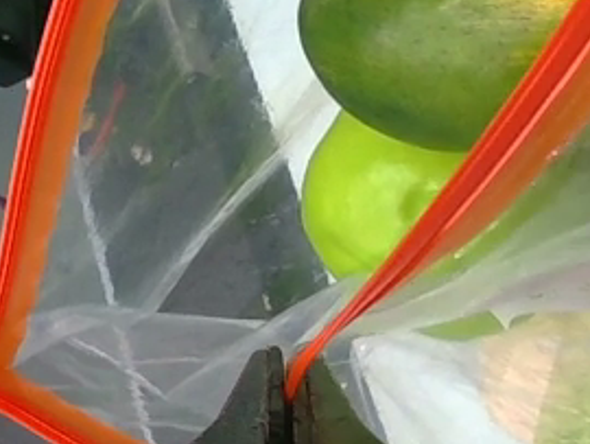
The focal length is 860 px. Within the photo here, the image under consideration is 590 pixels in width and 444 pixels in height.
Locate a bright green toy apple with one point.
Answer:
(394, 189)

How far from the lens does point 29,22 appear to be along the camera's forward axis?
1.534ft

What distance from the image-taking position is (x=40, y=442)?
0.604 meters

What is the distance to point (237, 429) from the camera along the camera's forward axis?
0.105 meters

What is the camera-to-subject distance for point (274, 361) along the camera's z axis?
13.7cm

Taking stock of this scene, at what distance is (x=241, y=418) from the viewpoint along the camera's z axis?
10.9 cm
